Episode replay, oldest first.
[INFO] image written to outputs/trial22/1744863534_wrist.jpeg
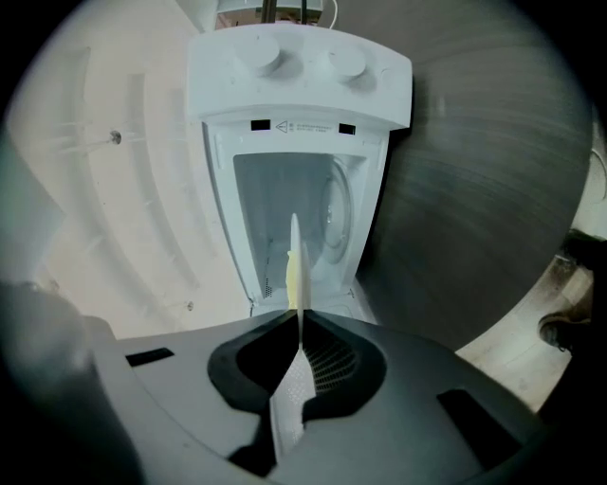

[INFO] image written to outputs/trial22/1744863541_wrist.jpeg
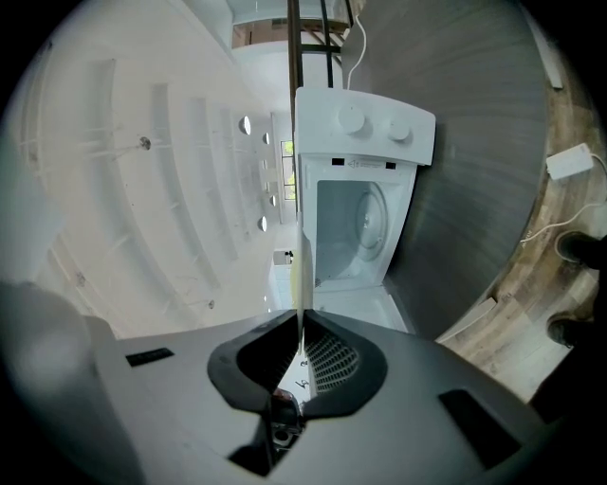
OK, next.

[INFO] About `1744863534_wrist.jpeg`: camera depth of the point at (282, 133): 14 cm.
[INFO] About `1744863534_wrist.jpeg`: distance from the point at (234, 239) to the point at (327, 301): 25 cm.
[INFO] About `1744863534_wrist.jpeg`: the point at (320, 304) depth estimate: 32 cm.
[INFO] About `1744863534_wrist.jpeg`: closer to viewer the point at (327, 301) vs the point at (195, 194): The point at (327, 301).
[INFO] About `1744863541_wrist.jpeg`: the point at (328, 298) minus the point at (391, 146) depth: 18 cm.
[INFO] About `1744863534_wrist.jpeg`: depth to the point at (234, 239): 21 cm.
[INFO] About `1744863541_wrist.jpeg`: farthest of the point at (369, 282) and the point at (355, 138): The point at (369, 282).
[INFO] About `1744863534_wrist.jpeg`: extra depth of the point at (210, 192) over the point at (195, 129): 145 cm.
